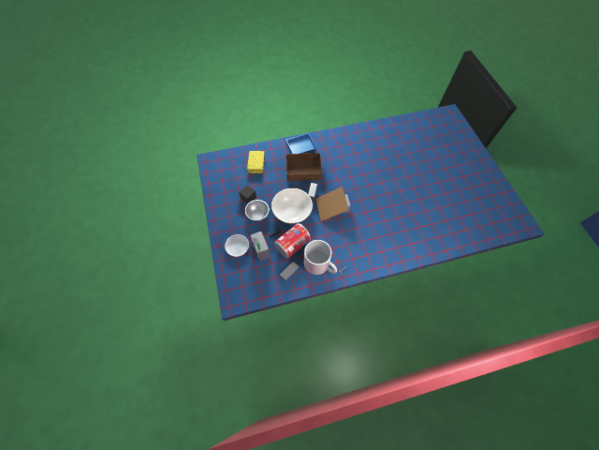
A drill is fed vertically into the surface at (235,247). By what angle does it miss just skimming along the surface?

89 degrees

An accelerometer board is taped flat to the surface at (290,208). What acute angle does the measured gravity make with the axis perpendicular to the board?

1 degree

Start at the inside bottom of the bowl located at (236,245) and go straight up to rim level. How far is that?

1.7 centimetres

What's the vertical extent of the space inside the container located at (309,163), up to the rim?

4.2 centimetres

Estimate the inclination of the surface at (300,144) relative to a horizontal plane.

1 degree

